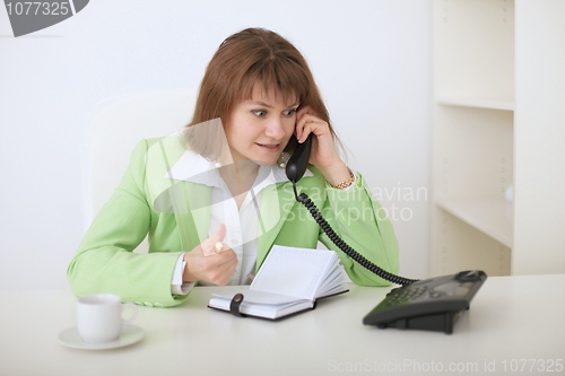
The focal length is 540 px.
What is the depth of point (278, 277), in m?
1.057
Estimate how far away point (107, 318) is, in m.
0.815
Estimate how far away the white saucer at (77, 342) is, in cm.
84.0
